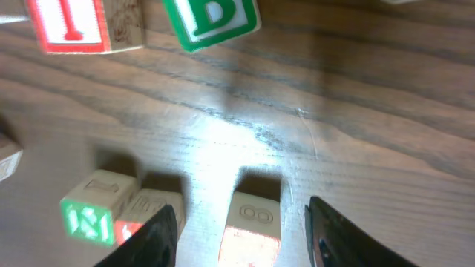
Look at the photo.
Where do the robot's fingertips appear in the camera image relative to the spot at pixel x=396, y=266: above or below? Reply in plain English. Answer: The robot's fingertips appear above the spot at pixel x=396, y=266 in the camera image.
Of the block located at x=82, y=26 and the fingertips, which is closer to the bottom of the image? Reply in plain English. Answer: The fingertips are nearer the bottom of the image than the block located at x=82, y=26.
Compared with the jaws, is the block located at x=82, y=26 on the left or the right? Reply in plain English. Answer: Relative to my fingers, the block located at x=82, y=26 is on my left.
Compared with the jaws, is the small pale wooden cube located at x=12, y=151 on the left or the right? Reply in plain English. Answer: Relative to my fingers, the small pale wooden cube located at x=12, y=151 is on my left.
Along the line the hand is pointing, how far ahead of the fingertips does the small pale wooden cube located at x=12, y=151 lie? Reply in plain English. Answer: Ignoring sideways offset, the small pale wooden cube located at x=12, y=151 is ahead of the fingertips along the tool axis by 6.5 cm.
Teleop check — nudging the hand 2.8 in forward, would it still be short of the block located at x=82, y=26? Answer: no
